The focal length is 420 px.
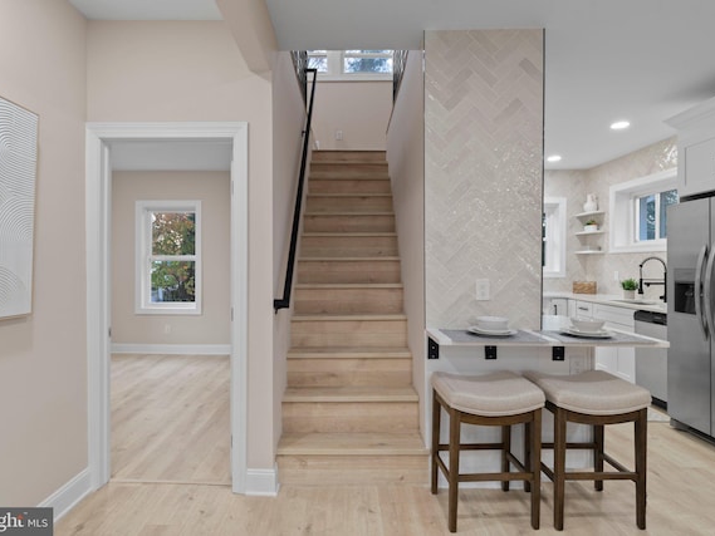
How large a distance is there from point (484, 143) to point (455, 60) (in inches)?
19.0

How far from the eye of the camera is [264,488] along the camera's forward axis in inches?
91.1

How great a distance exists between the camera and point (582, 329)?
2.10 metres

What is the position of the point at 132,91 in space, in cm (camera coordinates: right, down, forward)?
(-123, -97, 236)

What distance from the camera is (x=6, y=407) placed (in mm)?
1851

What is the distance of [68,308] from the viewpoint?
223cm

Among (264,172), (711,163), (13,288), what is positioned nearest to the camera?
(13,288)

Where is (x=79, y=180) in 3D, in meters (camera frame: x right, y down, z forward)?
(-1.47, -0.47, 2.30)

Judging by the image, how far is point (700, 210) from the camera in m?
2.90

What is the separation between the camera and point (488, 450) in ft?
7.64

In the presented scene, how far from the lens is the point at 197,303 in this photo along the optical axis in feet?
19.2

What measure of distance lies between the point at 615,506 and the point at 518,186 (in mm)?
1765

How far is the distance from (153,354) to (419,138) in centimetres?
494

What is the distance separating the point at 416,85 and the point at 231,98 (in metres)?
1.20

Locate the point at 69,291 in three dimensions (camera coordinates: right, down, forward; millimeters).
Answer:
(-1485, 124, 2235)

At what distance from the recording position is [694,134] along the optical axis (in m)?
3.08

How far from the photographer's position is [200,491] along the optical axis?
2.37m

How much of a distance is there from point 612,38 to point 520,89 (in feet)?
1.97

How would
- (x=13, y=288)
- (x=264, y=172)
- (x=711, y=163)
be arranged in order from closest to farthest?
(x=13, y=288) → (x=264, y=172) → (x=711, y=163)

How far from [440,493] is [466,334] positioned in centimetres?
89

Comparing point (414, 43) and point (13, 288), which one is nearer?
point (13, 288)

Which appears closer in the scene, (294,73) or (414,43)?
(414,43)

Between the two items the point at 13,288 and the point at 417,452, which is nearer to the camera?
the point at 13,288
